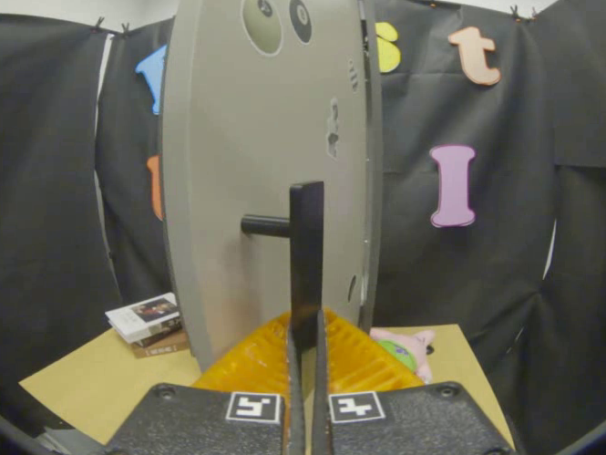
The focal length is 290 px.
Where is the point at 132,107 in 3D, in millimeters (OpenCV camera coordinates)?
(-692, -534, 939)

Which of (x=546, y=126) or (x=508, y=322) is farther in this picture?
(x=508, y=322)

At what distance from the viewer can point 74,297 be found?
89.0 centimetres

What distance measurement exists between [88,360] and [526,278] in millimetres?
1477

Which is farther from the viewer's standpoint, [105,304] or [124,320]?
[105,304]

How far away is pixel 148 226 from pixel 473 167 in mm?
1189

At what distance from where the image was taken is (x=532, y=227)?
2.632 ft

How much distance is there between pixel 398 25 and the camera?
0.75 metres

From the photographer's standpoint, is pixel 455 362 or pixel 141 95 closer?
pixel 455 362

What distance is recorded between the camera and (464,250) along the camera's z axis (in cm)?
88.9

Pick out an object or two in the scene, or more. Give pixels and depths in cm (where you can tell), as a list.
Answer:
- door handle (306, 257)
- tan table (94, 385)
- pink plush toy (405, 346): 63.1 cm
- grey cabinet door (258, 139)

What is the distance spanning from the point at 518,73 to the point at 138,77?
148.7 cm

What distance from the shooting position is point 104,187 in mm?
1007

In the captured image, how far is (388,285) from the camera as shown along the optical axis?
96.9 cm

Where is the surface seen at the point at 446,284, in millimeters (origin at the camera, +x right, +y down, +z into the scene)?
(498, 239, 930)

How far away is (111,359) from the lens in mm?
623

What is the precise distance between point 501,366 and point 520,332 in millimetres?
217

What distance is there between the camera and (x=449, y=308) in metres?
0.95
